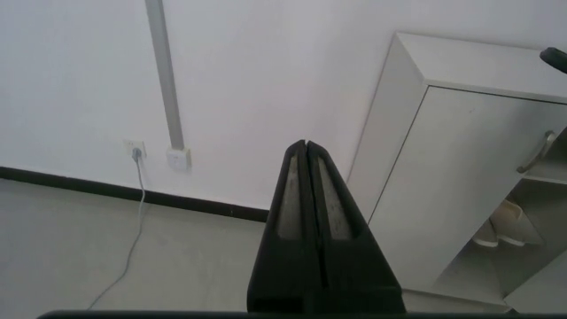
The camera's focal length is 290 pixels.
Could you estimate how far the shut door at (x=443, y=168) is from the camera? 61.6 cm
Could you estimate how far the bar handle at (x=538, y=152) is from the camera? 57.2 cm
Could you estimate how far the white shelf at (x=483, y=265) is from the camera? 104.6 cm
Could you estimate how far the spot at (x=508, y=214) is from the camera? 90.0 cm
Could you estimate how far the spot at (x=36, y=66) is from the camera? 92.7 cm
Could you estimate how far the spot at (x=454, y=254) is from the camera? 81.1 cm
